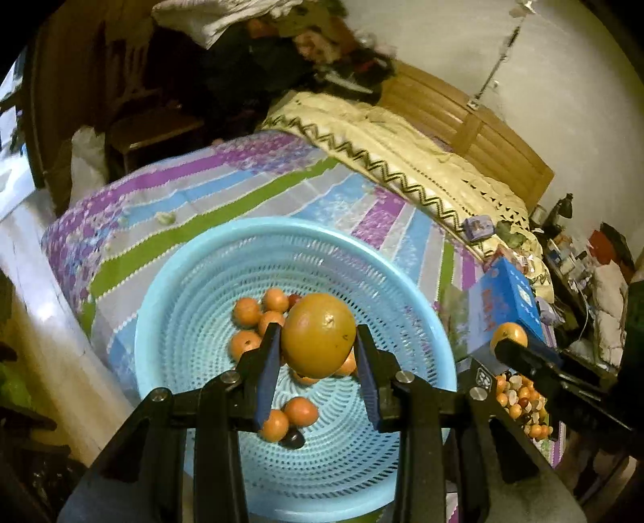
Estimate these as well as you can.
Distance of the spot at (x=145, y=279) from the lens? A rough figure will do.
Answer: Somewhere near 29 centimetres.
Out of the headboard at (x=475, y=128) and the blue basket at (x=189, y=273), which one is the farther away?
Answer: The headboard is deeper.
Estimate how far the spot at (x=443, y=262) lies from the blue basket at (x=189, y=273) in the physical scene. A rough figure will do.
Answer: About 62 centimetres apart.
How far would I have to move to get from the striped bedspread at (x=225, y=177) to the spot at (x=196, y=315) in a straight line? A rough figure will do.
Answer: Approximately 38 centimetres.
